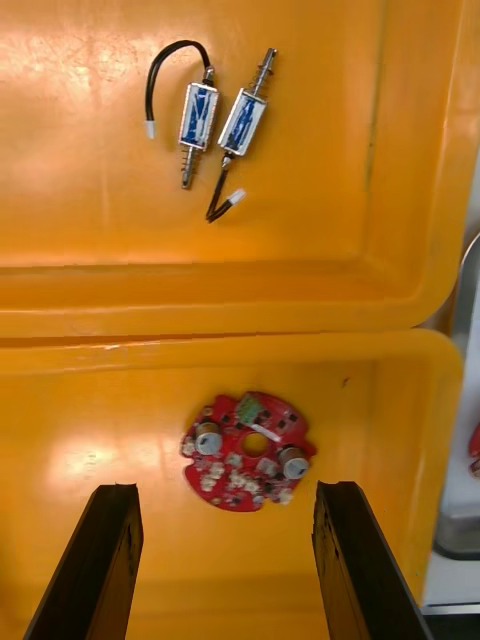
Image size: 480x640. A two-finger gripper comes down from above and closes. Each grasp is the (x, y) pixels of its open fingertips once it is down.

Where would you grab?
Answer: [[207, 185], [240, 222]]

